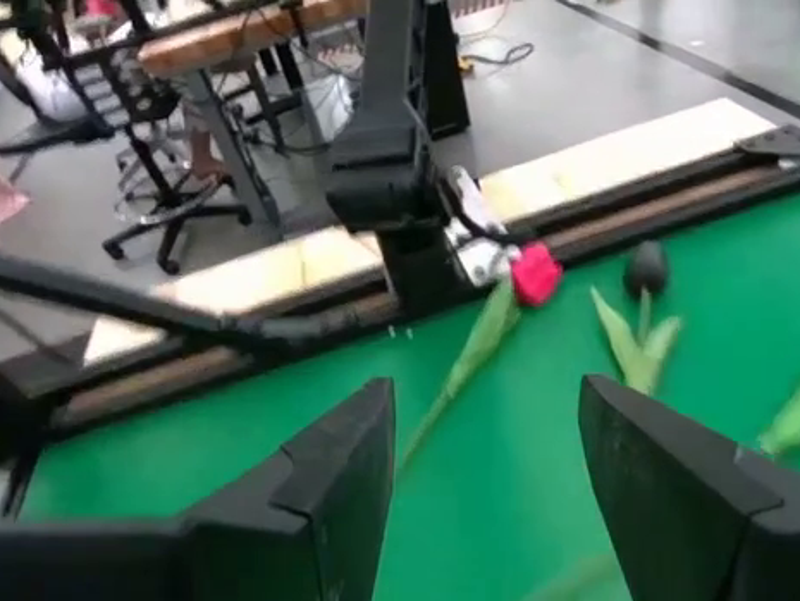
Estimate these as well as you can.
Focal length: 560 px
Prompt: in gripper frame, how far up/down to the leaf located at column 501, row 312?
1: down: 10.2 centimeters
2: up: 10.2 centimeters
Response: 1: down: 10.2 centimeters

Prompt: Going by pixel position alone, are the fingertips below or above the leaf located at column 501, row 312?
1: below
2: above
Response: 1: below

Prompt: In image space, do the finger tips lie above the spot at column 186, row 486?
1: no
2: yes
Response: 2: yes

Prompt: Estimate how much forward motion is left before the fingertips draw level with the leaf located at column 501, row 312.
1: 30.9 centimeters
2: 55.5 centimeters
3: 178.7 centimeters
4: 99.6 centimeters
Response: 1: 30.9 centimeters

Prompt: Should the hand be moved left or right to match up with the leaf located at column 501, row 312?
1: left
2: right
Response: 2: right

